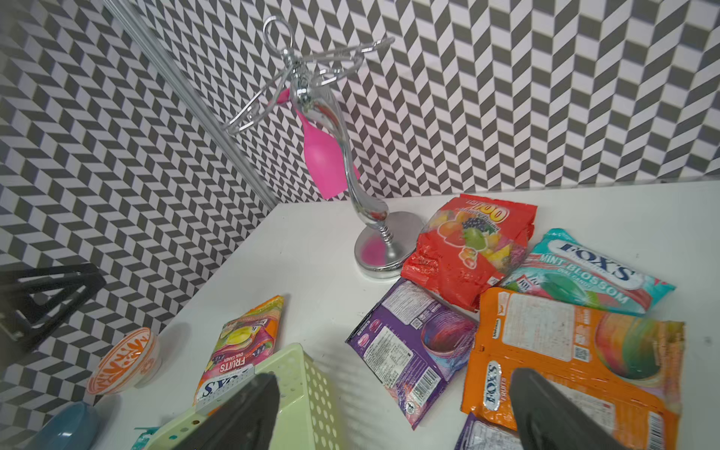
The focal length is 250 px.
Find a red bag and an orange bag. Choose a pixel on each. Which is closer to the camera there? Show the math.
Red bag: at (473, 238), depth ≈ 36.2 cm
Orange bag: at (608, 357), depth ≈ 23.6 cm
Comparison: 23.6 < 36.2
Answer: orange bag
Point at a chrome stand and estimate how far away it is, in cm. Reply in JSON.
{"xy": [386, 241], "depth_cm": 46.5}
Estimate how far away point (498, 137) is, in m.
0.420
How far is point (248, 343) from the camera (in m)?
0.425
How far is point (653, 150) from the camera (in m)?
0.350
